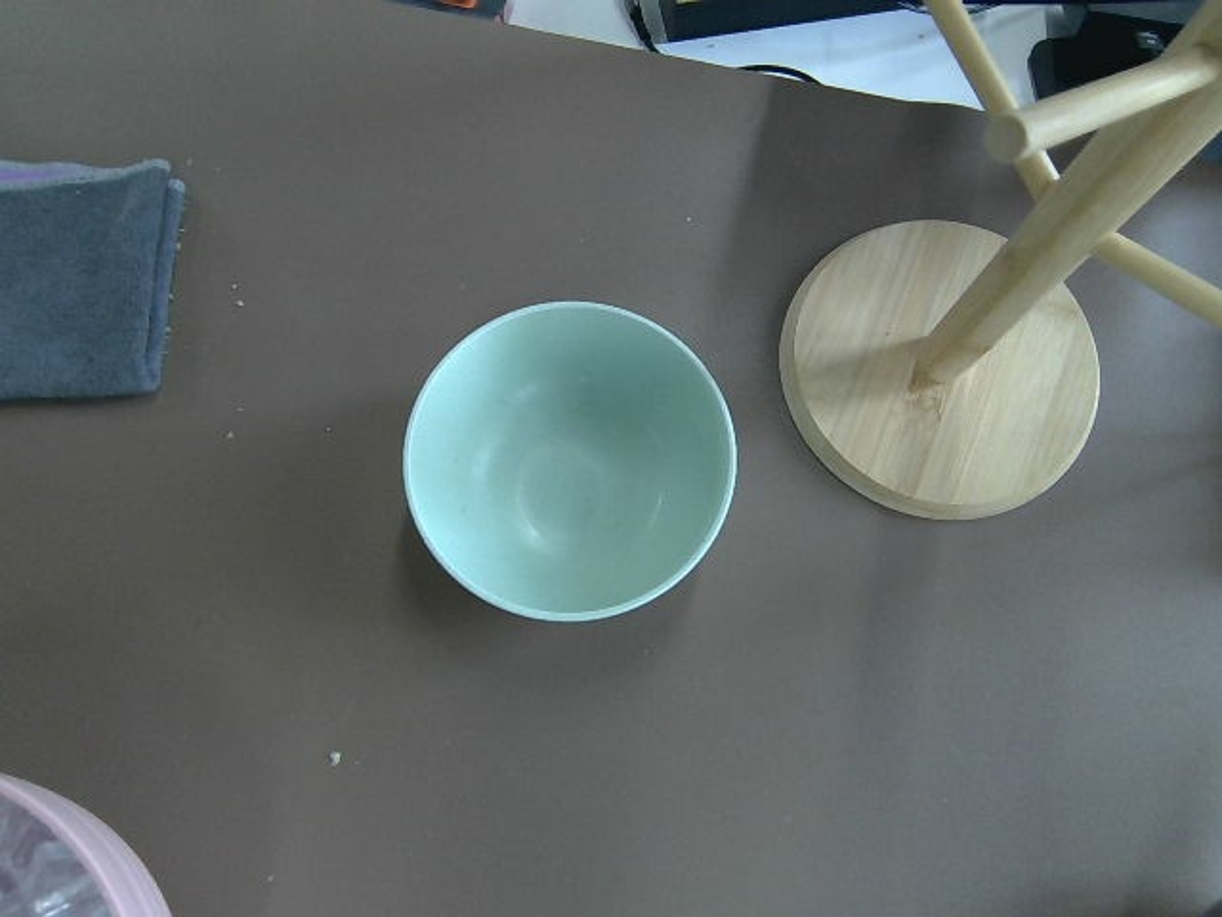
Would the pale green bowl at [569, 457] go between two walls 0.07 meters apart? Answer: no
Quick one: depth of the pale green bowl at [569, 457] in m? Round it. Answer: 0.41
